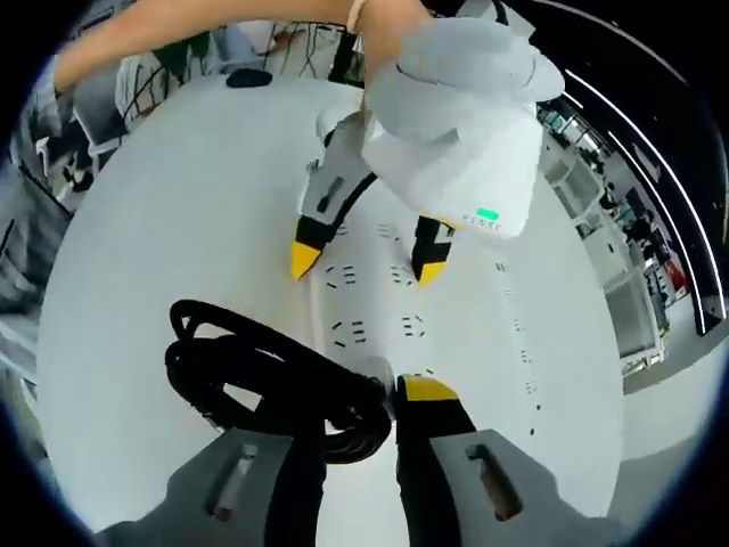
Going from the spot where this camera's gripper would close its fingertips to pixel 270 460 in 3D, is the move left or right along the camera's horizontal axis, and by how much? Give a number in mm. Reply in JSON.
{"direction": "left", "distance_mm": 36}

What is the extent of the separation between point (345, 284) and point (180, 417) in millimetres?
175

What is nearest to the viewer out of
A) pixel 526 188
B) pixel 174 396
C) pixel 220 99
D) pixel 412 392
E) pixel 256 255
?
pixel 526 188

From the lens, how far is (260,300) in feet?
0.605

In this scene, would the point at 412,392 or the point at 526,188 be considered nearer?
the point at 526,188

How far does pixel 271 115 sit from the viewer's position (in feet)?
0.994

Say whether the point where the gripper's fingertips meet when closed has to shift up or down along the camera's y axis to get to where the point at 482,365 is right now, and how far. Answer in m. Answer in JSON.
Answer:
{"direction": "down", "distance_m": 0.042}

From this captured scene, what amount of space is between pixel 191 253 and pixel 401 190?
0.641 ft

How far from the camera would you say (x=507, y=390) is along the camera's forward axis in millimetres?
214

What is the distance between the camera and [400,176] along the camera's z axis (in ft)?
0.245

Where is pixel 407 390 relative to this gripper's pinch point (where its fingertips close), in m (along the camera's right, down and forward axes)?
(0.007, -0.007, -0.038)

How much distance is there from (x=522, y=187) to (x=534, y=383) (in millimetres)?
291

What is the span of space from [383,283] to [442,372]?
103 mm

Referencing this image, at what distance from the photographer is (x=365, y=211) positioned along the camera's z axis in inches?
9.05

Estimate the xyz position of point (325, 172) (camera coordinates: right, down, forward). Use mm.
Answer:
(-22, -58, 129)

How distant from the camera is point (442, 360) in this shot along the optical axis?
0.683 feet

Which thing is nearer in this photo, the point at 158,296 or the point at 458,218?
the point at 458,218

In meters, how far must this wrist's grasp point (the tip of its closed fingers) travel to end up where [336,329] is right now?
0.054

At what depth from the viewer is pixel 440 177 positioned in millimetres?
67

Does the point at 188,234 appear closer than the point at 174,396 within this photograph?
No

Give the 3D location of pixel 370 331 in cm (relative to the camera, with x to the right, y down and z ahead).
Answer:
(0.6, 4.2, 17.2)

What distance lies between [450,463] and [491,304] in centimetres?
25.2

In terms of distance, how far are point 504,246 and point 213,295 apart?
379 mm

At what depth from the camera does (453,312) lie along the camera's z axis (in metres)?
0.239

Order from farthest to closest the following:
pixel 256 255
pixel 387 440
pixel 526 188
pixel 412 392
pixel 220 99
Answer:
pixel 220 99 → pixel 256 255 → pixel 387 440 → pixel 412 392 → pixel 526 188

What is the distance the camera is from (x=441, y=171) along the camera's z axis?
6.6 centimetres

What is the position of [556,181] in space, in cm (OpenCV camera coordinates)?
(176.0, -83.3, 154.1)
